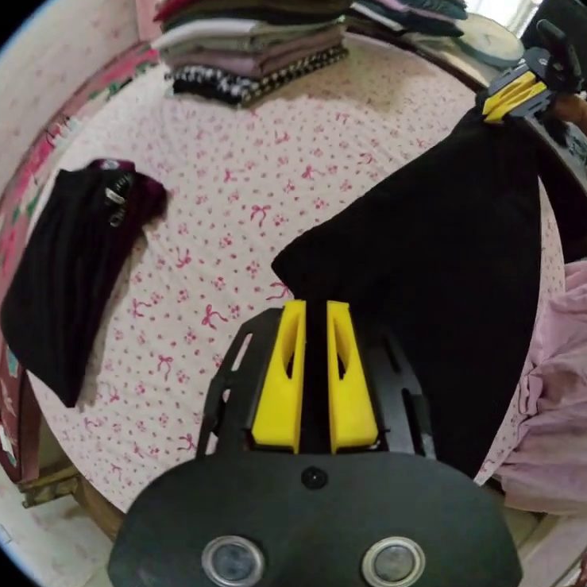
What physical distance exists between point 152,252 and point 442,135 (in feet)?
1.813

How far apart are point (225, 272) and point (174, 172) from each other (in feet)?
0.713

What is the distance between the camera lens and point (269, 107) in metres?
0.343

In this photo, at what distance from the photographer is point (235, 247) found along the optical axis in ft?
0.946

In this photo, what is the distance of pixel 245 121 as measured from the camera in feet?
1.111

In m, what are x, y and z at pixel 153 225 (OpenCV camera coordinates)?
(-0.217, -0.105, 0.303)

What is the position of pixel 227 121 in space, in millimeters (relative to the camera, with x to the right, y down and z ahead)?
(-131, -321, 342)

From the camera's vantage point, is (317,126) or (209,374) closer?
(209,374)

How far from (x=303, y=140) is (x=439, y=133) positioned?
0.901ft

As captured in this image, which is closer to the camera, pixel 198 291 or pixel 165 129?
pixel 198 291

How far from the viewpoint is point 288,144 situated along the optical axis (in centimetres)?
31.9

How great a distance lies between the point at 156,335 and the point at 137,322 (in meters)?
0.039

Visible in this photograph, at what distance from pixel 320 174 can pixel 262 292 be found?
19.2 centimetres

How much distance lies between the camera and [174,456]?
0.240m

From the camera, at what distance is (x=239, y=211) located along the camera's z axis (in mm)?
299

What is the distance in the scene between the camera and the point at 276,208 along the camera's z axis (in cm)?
29.6

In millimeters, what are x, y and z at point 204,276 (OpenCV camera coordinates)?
(-117, -24, 284)

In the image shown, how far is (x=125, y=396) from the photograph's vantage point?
261 mm

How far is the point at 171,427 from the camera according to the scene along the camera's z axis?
9.81 inches

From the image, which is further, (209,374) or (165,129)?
(165,129)

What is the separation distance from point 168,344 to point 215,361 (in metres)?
0.072
